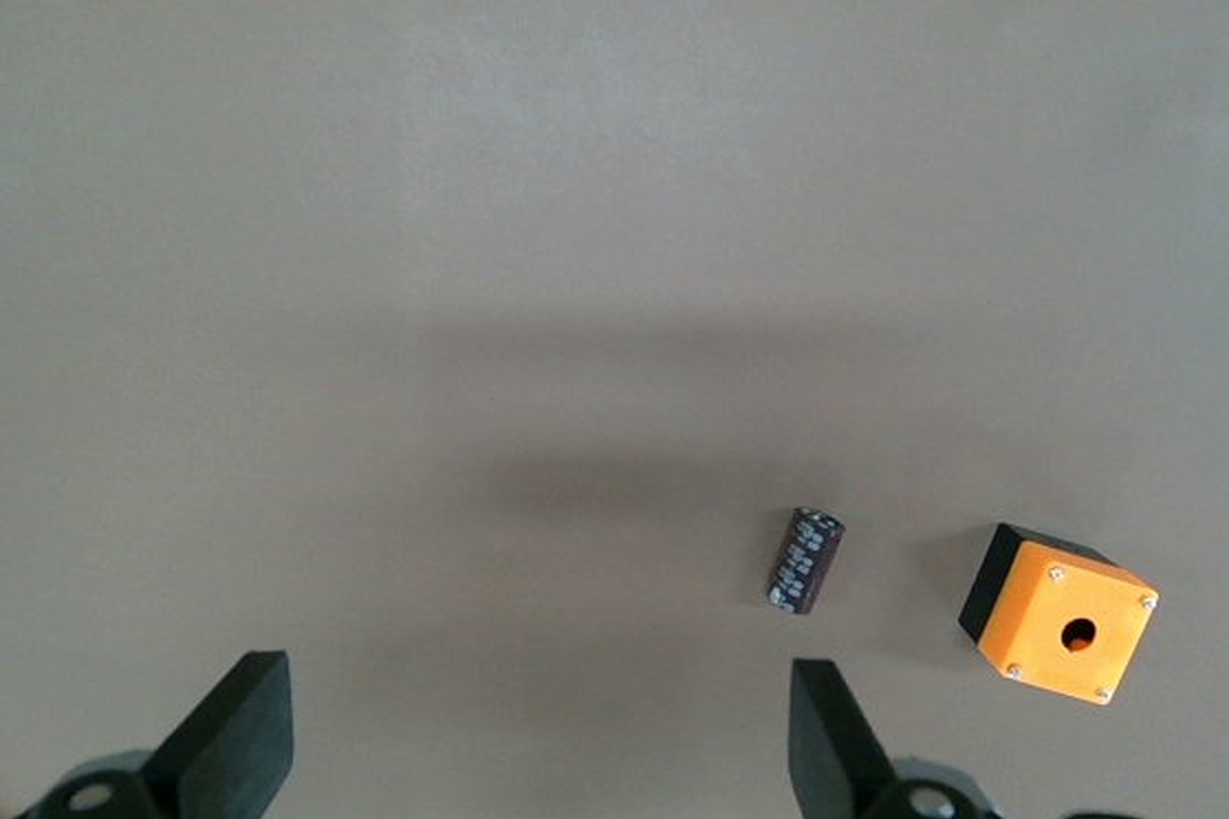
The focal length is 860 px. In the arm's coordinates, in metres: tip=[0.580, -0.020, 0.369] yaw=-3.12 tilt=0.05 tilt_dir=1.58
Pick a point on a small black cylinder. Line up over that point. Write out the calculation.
Small black cylinder: pixel (802, 558)
Going straight down, the gripper lands at: (581, 368)
Offset right in the image ≈ 0.136 m
Offset up in the image ≈ -0.117 m
Image right, in the arm's axes = (cos(yaw), sin(yaw)) = (cos(-3.12), sin(-3.12)) = (-1.000, -0.022)
Image up, in the arm's axes = (-sin(yaw), cos(yaw)) = (0.022, -1.000)
Move = offset right · image right + offset up · image up = 0.136 · (-1.000, -0.022) + (-0.117) · (0.022, -1.000) = (-0.139, 0.114) m
New position = tip + move = (0.580, -0.020) + (-0.139, 0.114) = (0.441, 0.094) m
Distance to move = √((-0.139)² + 0.114²) = 0.180 m
Lined up before the move (within 0.02 m)? 0.180 ≥ 0.02, so no
